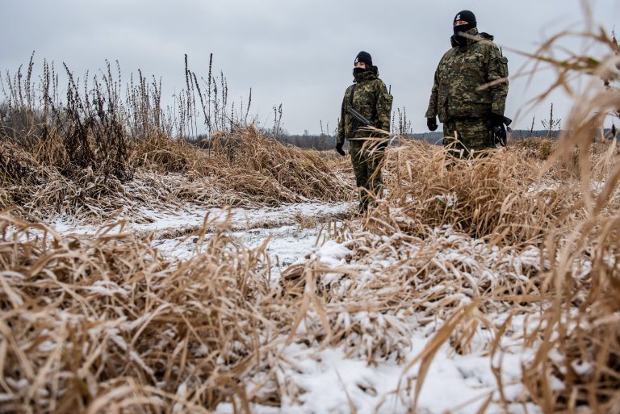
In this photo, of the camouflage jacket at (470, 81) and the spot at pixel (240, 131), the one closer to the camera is the camouflage jacket at (470, 81).
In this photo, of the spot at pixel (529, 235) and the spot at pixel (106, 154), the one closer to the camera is the spot at pixel (529, 235).
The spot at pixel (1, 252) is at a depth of 244 centimetres.
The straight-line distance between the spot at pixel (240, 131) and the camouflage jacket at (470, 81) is 340 centimetres.
